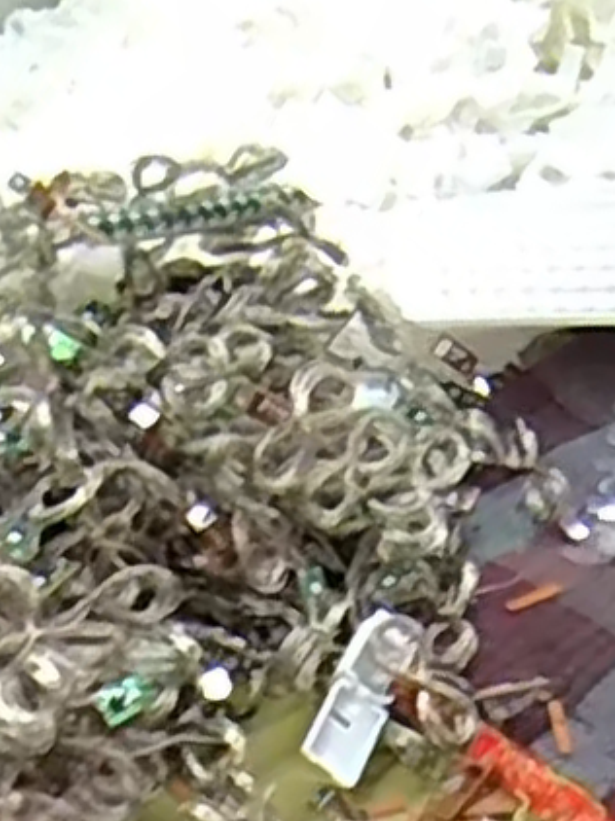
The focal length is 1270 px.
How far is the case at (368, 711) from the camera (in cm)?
39.7
